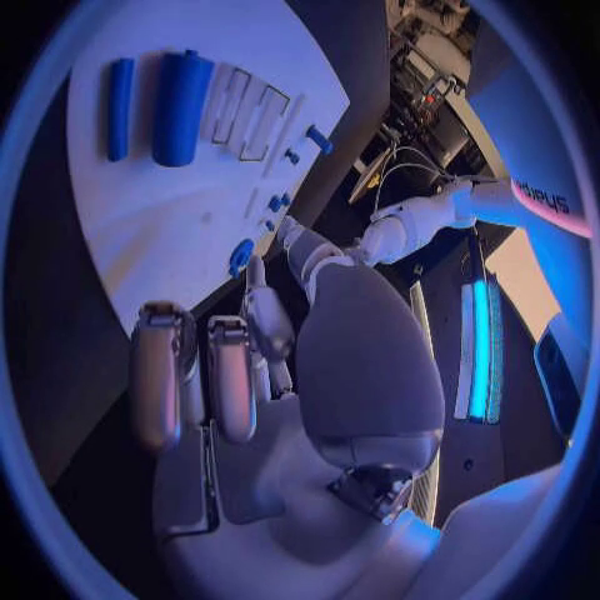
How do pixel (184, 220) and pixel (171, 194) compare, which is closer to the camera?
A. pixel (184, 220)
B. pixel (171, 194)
B.
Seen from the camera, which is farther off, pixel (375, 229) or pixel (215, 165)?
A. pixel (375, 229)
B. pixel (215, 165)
A.
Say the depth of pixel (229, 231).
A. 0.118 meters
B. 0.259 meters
B.
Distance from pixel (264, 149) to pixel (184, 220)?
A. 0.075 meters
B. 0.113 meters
B.
